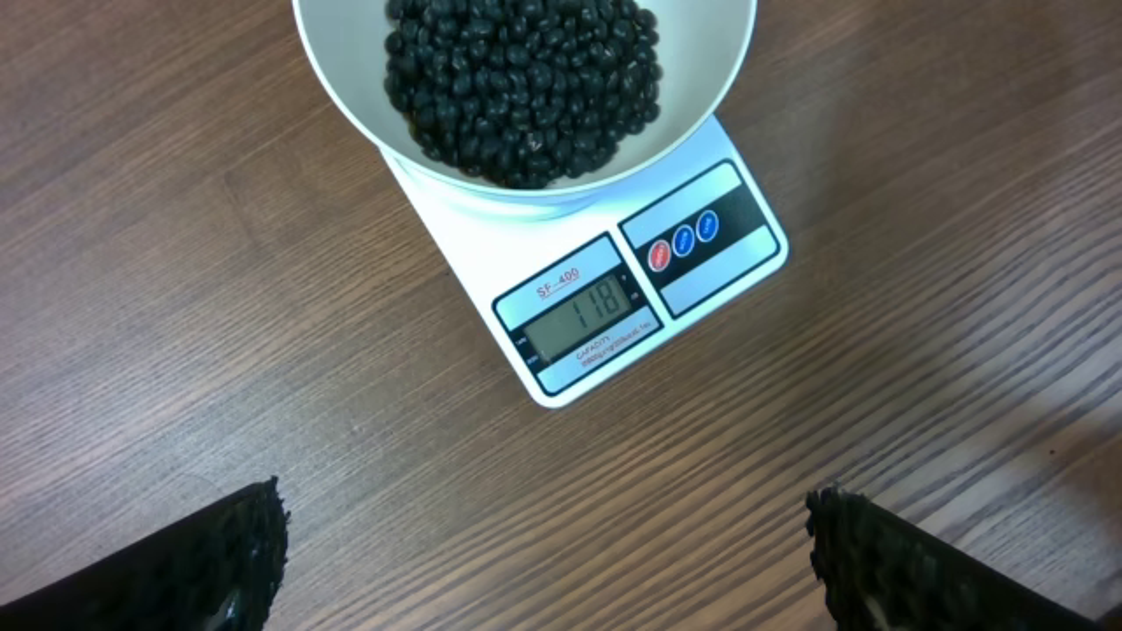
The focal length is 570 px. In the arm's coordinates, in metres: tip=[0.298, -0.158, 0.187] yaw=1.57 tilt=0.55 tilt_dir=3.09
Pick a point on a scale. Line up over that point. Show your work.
Scale: at (589, 281)
Where the gripper would land: (549, 419)
Gap right in the picture ≈ 0.019 m
Gap up in the picture ≈ 0.069 m
Picture right, in the arm's axes = (cos(yaw), sin(yaw)) = (cos(1.57), sin(1.57)) = (0.001, 1.000)
Picture up, in the arm's axes = (-sin(yaw), cos(yaw)) = (-1.000, 0.001)
Move = gap right × picture right + gap up × picture up = 0.019 × (0.001, 1.000) + 0.069 × (-1.000, 0.001) = (-0.069, 0.019) m
Goal = tip + move = (0.298, -0.158) + (-0.069, 0.019) = (0.229, -0.139) m
Distance to move = √((-0.069)² + 0.019²) = 0.072 m
Already lined up (within 0.02 m)? 0.072 ≥ 0.02, so no
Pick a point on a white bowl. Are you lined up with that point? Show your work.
White bowl: at (344, 25)
Where the gripper would land: (549, 419)
Gap right in the picture ≈ -0.084 m
Gap up in the picture ≈ 0.161 m
Picture right, in the arm's axes = (cos(yaw), sin(yaw)) = (cos(1.57), sin(1.57)) = (0.001, 1.000)
Picture up, in the arm's axes = (-sin(yaw), cos(yaw)) = (-1.000, 0.001)
Move = gap right × picture right + gap up × picture up = -0.084 × (0.001, 1.000) + 0.161 × (-1.000, 0.001) = (-0.161, -0.084) m
Goal = tip + move = (0.298, -0.158) + (-0.161, -0.084) = (0.137, -0.242) m
Distance to move = √((-0.161)² + (-0.084)²) = 0.182 m
Lined up (within 0.02 m)? 0.182 ≥ 0.02, so no
